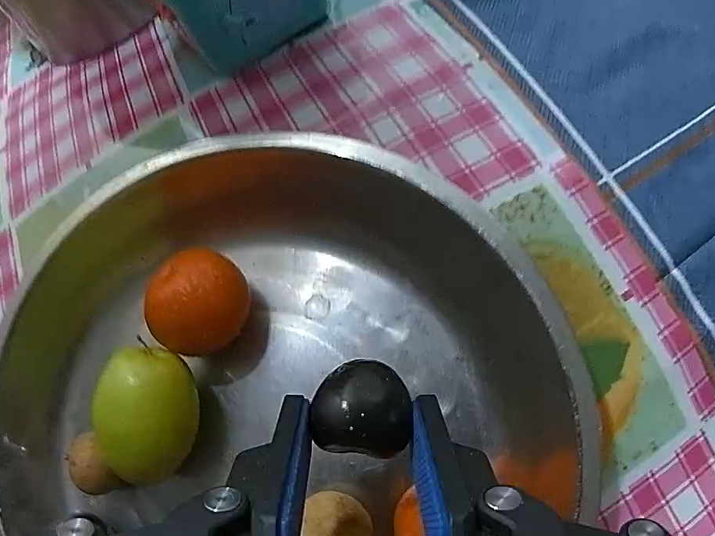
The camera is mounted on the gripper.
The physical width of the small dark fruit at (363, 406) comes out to 0.025 m.
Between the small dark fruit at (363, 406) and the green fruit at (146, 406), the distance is 0.078 m.
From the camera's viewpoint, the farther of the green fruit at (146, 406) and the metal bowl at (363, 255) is the metal bowl.
